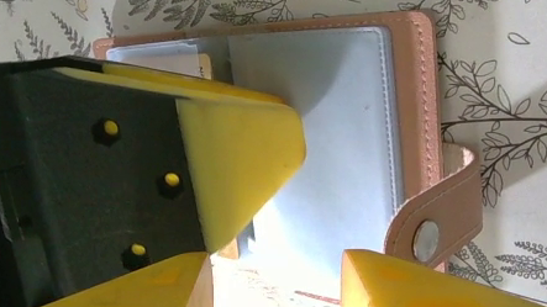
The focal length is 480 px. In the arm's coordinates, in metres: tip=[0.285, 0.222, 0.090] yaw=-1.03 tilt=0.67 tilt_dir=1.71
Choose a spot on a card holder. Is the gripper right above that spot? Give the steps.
Card holder: pixel (373, 59)
Where the gripper would land: (405, 170)
Gap right in the picture ≈ -0.011 m
Gap up in the picture ≈ 0.034 m
Picture right, in the arm's axes = (cos(yaw), sin(yaw)) = (cos(-1.03), sin(-1.03)) = (0.515, -0.857)
Picture up, in the arm's axes = (-sin(yaw), cos(yaw)) = (0.857, 0.515)
Move = gap right × picture right + gap up × picture up = -0.011 × (0.515, -0.857) + 0.034 × (0.857, 0.515) = (0.023, 0.027) m
Goal = tip + move = (0.285, 0.222) + (0.023, 0.027) = (0.308, 0.249) m
Distance to move = √(0.023² + 0.027²) = 0.035 m
Lined up (within 0.02 m)? 0.035 ≥ 0.02, so no
